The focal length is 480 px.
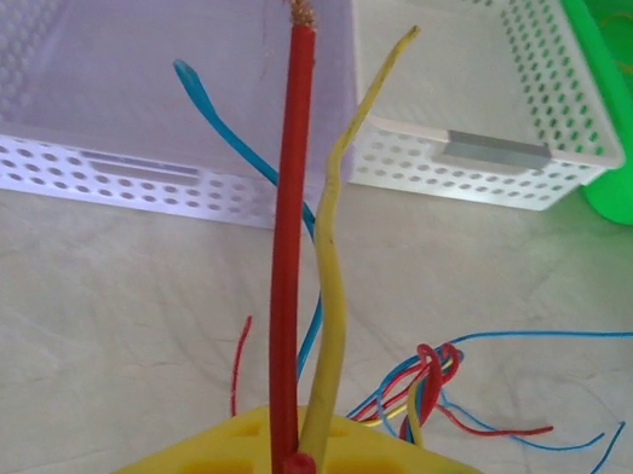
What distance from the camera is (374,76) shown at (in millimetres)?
465

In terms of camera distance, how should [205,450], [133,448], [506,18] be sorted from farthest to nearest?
[506,18] > [133,448] > [205,450]

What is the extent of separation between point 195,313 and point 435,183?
0.709 feet

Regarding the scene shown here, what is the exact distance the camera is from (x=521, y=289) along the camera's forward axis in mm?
388

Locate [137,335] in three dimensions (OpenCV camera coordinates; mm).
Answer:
(-115, 63, 295)

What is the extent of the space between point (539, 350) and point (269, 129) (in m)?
0.275

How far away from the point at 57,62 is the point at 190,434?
322 mm

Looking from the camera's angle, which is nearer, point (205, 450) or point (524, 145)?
point (205, 450)

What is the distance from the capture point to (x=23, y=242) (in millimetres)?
307

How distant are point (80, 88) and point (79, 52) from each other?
0.044 m

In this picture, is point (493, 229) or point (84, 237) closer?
point (84, 237)

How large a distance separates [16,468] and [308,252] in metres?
0.226

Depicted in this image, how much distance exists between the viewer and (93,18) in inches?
16.67

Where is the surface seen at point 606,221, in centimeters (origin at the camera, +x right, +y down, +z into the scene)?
(26.5, -1.4, 45.1)

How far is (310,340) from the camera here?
1.036 ft

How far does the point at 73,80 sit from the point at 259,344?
268 mm

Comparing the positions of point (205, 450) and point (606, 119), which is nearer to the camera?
point (205, 450)

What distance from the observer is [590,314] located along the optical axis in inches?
15.43

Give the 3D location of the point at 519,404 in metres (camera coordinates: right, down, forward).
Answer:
(0.142, 0.117, 0.337)

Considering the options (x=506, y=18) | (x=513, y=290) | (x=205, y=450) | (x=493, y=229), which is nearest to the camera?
(x=205, y=450)

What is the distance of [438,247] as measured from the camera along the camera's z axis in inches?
15.33

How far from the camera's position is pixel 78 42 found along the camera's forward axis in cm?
40.4

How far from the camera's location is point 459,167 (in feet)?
1.215
